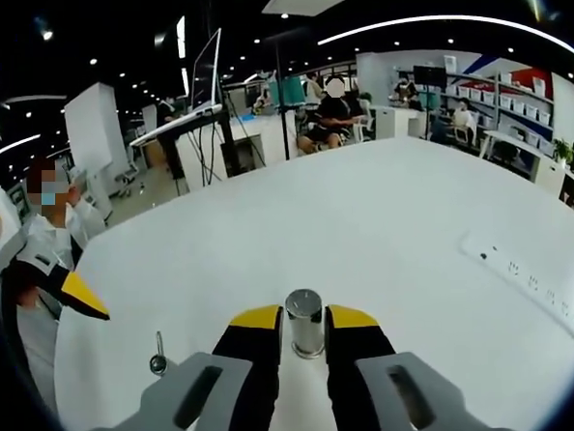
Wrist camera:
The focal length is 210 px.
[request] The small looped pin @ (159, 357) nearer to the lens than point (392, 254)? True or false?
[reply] true
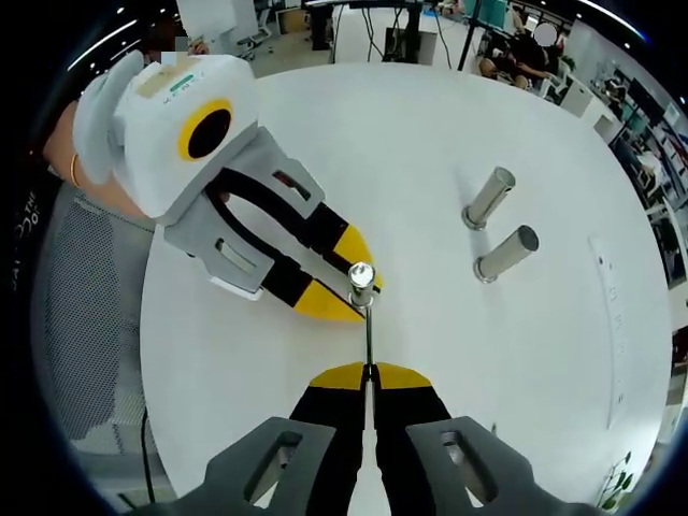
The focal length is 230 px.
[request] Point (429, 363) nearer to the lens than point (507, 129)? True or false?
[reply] true
